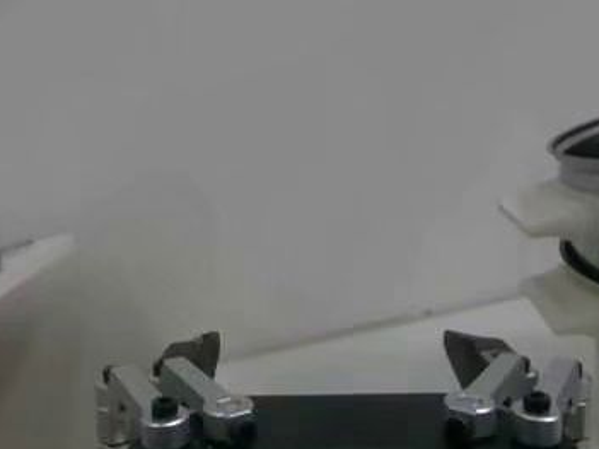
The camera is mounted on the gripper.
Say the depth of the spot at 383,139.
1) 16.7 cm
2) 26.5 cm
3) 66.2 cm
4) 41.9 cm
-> 3
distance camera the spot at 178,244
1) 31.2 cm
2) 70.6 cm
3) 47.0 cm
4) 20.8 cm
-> 2
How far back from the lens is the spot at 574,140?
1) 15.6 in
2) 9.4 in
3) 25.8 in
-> 1
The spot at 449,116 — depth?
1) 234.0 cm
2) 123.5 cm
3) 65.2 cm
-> 3
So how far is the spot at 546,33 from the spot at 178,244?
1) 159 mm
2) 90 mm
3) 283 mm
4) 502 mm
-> 4
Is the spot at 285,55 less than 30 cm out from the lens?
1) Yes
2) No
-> 2
